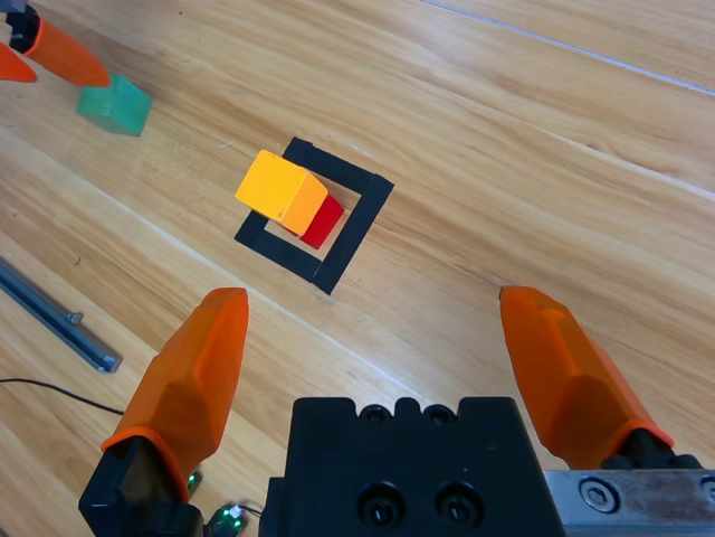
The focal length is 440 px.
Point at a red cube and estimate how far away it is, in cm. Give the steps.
Pixel: (322, 219)
Edges: (310, 244), (337, 200)
Size in the image = √((337 − 310)² + (244 − 200)²) = 52 px
Physical size ≈ 3.9 cm
Depth = focal length × physical size ÷ size in the image = 440 × 3.9 ÷ 52 = 33.0 cm
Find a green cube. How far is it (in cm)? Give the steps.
Pixel: (113, 103)
Edges: (105, 129), (124, 76)
Size in the image = √((124 − 105)² + (129 − 76)²) = 56 px
Physical size ≈ 5.3 cm
Depth = focal length × physical size ÷ size in the image = 440 × 5.3 ÷ 56 = 41.6 cm
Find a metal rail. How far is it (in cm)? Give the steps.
Pixel: (56, 319)
Edges: (47, 327), (65, 306)
Size in the image = √((65 − 47)² + (327 − 306)²) = 28 px
Physical size ≈ 2.4 cm
Depth = focal length × physical size ÷ size in the image = 440 × 2.4 ÷ 28 = 37.7 cm
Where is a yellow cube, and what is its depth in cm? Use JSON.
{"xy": [282, 190], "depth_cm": 28.3}
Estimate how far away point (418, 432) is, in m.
0.08
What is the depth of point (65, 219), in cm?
42.9
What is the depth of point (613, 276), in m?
0.30
